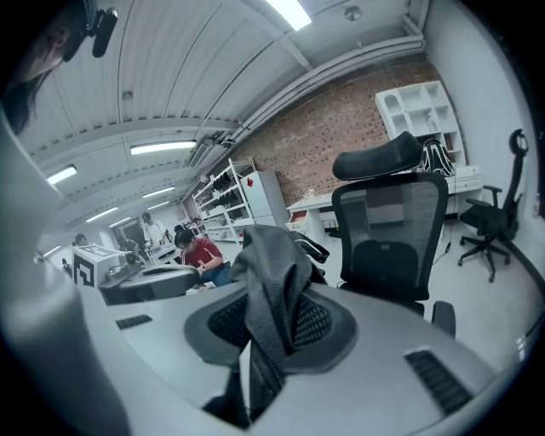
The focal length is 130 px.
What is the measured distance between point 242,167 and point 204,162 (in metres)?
1.477

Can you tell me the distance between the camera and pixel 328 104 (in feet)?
5.067

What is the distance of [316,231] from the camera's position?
2032 mm

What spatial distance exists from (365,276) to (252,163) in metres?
2.899

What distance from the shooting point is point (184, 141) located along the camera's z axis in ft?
6.067

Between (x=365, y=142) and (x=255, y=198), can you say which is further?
(x=255, y=198)

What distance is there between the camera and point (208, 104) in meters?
1.605

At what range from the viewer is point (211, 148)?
275.1 cm

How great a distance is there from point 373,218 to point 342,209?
160mm

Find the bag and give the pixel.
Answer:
[267,261]

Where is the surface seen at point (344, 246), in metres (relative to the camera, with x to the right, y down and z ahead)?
(0.380, 0.169, 0.616)

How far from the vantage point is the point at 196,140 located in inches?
80.41

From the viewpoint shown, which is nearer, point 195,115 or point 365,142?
point 365,142

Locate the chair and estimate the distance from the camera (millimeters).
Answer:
(392, 225), 424 millimeters

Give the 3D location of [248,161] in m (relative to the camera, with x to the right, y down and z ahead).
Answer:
(-0.560, -1.225, 2.782)

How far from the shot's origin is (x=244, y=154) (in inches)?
115.39

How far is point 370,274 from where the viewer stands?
50.6 centimetres

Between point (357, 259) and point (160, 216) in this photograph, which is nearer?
point (357, 259)

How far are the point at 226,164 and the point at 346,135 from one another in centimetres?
309.8
